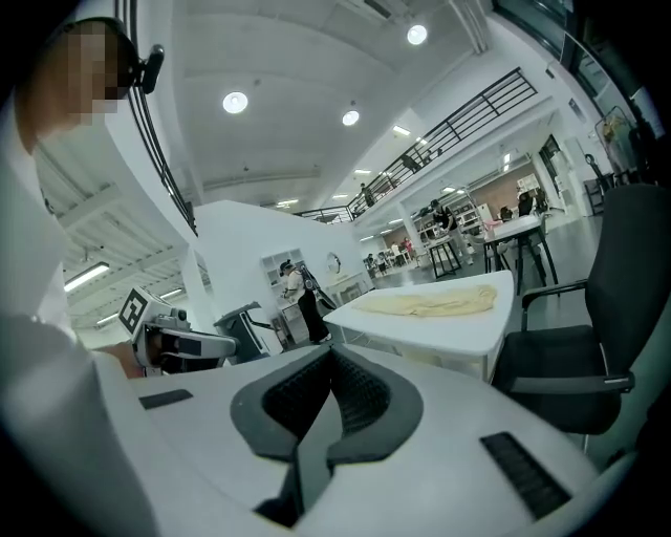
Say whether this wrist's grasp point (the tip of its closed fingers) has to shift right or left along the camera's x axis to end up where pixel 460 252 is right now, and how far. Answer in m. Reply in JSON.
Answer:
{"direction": "right", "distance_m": 3.197}

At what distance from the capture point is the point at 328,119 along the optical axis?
4386 mm

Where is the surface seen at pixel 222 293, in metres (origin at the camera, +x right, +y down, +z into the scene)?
(-2.270, 0.580, 2.890)

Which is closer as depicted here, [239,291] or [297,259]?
[239,291]

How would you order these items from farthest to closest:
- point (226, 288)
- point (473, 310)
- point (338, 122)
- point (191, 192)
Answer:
1. point (338, 122)
2. point (191, 192)
3. point (226, 288)
4. point (473, 310)

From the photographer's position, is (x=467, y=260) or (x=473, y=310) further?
(x=467, y=260)

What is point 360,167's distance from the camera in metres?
7.57

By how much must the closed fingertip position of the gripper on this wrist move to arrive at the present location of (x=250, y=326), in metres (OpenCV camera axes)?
(-1.121, 0.792, 1.851)

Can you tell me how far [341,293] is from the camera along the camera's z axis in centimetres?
397.2

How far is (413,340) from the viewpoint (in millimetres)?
506

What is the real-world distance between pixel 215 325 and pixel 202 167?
18.901 ft

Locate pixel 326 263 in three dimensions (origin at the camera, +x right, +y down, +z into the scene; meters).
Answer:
(-0.154, -0.039, 4.242)

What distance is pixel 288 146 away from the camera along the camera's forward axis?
5.13 meters

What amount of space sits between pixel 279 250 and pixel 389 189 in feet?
16.62

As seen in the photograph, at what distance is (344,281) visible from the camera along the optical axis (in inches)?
157.11

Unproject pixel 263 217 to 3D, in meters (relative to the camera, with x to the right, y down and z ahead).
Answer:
(-1.689, -1.174, 3.648)

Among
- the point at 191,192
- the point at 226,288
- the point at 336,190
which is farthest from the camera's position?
the point at 336,190

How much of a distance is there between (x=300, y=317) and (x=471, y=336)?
300.7 cm

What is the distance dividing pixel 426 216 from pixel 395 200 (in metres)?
1.20

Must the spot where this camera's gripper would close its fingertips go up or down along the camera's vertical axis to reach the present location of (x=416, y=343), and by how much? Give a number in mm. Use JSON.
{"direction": "down", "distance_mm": 221}

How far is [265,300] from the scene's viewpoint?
10.477ft

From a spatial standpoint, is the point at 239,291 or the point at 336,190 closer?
the point at 239,291

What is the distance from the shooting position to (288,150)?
5.35 meters

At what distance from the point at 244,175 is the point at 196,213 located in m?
3.72

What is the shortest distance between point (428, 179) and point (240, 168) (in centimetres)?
672.0

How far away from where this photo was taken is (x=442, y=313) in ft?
1.86

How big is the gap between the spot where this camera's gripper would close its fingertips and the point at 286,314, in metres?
3.02
